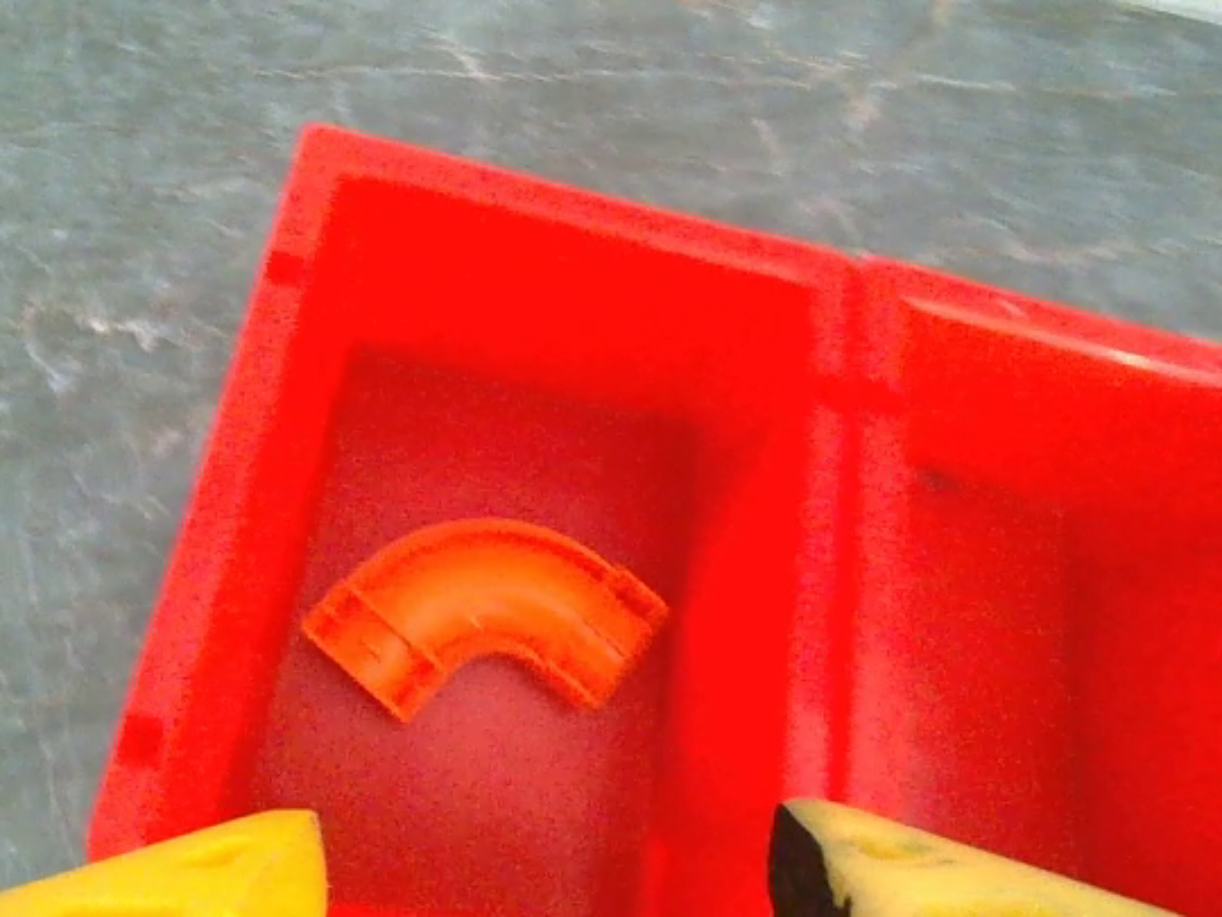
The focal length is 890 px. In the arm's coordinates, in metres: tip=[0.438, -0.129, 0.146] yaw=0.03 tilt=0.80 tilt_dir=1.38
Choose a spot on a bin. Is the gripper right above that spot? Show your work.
Bin: at (211, 583)
Spot straight below the gripper: (436, 833)
Offset right in the picture: about -0.046 m
Offset up in the picture: about 0.041 m
Picture right, in the arm's axes = (cos(yaw), sin(yaw)) = (cos(0.03), sin(0.03)) = (1.000, 0.030)
Picture up, in the arm's axes = (-sin(yaw), cos(yaw)) = (-0.030, 1.000)
Move = offset right * picture right + offset up * picture up = -0.046 * (1.000, 0.030) + 0.041 * (-0.030, 1.000) = (-0.047, 0.040) m
Goal = tip + move = (0.438, -0.129) + (-0.047, 0.040) = (0.391, -0.089) m
Distance to move = sqrt((-0.047)^2 + 0.040^2) = 0.062 m
Lined up (within 0.02 m)? 0.062 >= 0.02, so no
